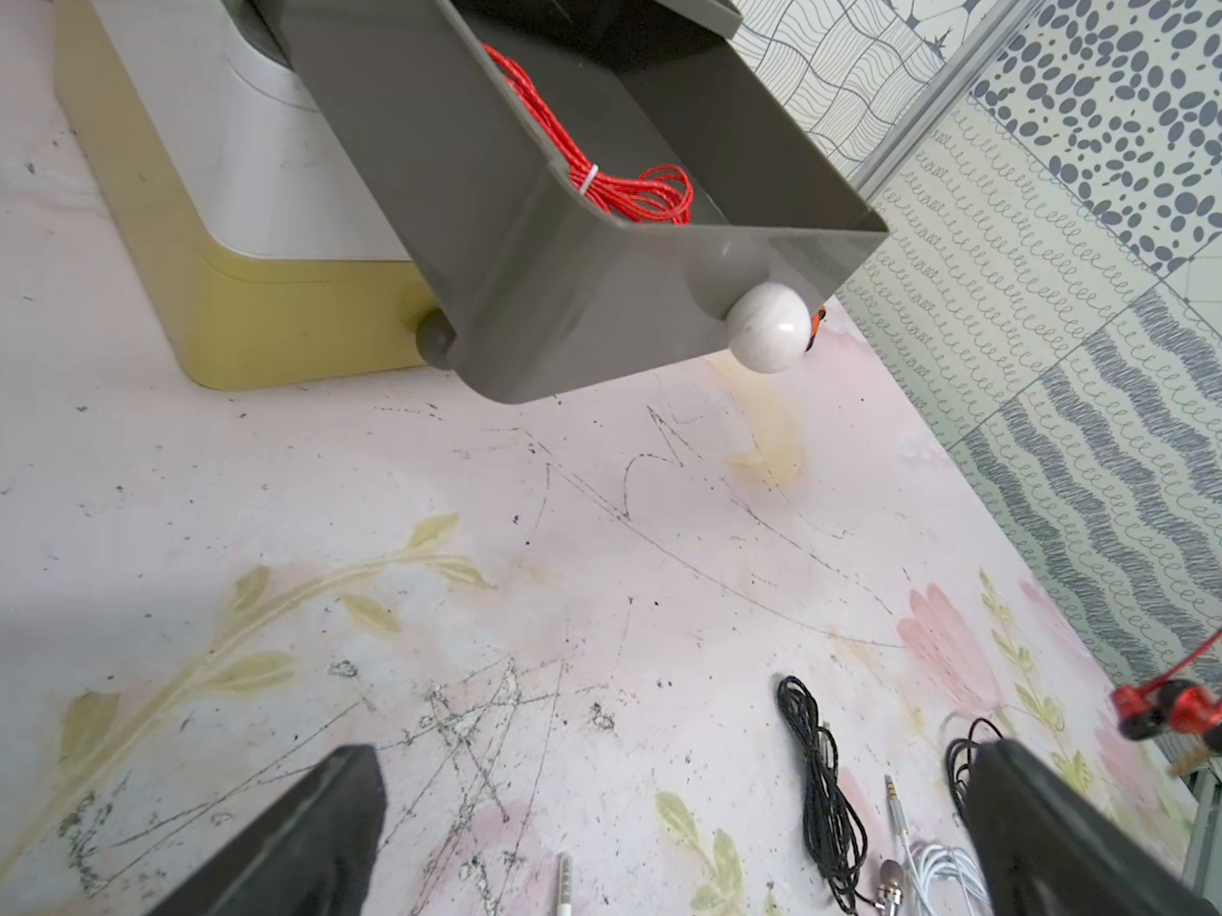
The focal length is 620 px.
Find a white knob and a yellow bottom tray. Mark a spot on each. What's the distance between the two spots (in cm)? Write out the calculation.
White knob: at (771, 318), depth ~ 20.1 cm
Yellow bottom tray: at (265, 322), depth ~ 25.3 cm
Offset in the image plane ~ 19.7 cm
Depth offset = 25.3 - 20.1 = 5.2 cm
Total distance = sqrt(offset in the image plane**2 + depth offset**2) = sqrt(19.7**2 + 5.2**2) = 20.4 cm
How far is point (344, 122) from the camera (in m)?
0.170
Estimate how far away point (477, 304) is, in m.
0.150
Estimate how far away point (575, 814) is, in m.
0.254
